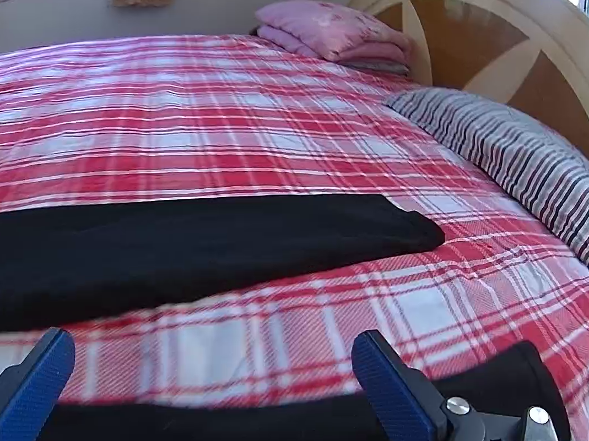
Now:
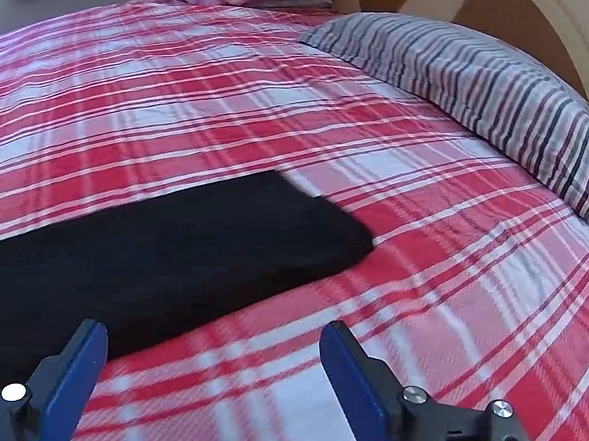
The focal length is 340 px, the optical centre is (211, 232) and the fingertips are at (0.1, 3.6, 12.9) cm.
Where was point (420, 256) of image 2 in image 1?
[468, 254]
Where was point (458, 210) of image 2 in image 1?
[492, 236]
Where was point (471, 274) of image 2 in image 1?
[497, 268]
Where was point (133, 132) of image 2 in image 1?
[276, 150]
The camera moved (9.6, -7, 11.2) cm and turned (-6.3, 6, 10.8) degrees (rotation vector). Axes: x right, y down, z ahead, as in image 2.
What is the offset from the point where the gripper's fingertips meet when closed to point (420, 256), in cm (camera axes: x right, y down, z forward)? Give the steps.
Match in image 1: (468, 254)
Lens distortion: too large to triangulate
Estimated depth ≈ 18.4 cm
Right of the camera ≈ 13.2 cm
Down from the camera ≈ 1.5 cm
Offset = (right, down, depth) - fingertips = (13.2, 1.5, 18.4) - (0.1, 3.6, 12.9) = (13.1, -2.1, 5.5) cm
Between the fingers? no
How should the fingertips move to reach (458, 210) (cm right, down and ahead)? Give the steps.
Match in image 1: (492, 236)
Lens distortion: too large to triangulate
Estimated depth ≈ 21.4 cm
Right of the camera ≈ 19.4 cm
Down from the camera ≈ -1.8 cm
Offset = (right, down, depth) - fingertips = (19.4, -1.8, 21.4) - (0.1, 3.6, 12.9) = (19.3, -5.4, 8.5) cm
Between the fingers? no
